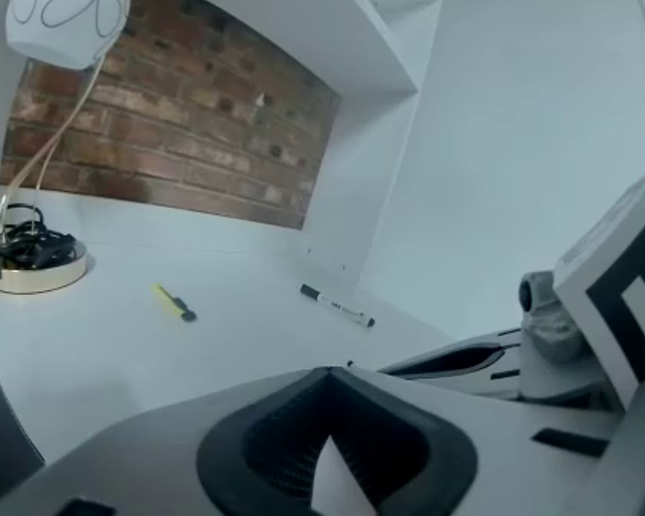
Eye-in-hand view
- depth of point (x=389, y=402)
[A] 7.1 cm
[B] 1.0 cm
[C] 3.7 cm
[D] 1.9 cm
- [A]
- Guess how far point (x=363, y=397) is from the lens.
[A] 27.4 cm
[B] 7.7 cm
[C] 14.6 cm
[D] 51.5 cm
- [B]
- Point (x=359, y=307) and point (x=301, y=93): which is further from the camera?
[A] point (x=301, y=93)
[B] point (x=359, y=307)
- [A]
- From this vantage point, how far off is point (x=345, y=327)?
[A] 71.6 cm
[B] 33.2 cm
- [B]
- Depth of point (x=263, y=391) from the viewer?
[A] 3.8 cm
[B] 16.0 cm
[C] 7.8 cm
[D] 1.9 cm
- [C]
- Has point (x=452, y=72) got more than 20 cm of space between it and the camera?
[A] Yes
[B] No
- [A]
